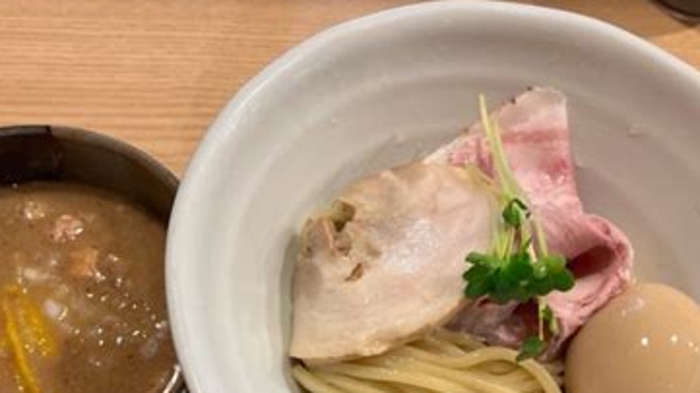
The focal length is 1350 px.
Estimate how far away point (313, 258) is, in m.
0.439
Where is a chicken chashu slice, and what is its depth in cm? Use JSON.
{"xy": [386, 260], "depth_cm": 43.7}
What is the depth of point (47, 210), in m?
0.509
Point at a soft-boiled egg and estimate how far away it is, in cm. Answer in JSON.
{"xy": [640, 370], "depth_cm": 41.8}
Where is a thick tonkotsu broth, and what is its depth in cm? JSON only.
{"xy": [16, 337], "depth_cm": 48.1}
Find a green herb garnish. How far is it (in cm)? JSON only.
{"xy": [516, 252], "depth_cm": 43.4}
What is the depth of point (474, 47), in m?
0.459
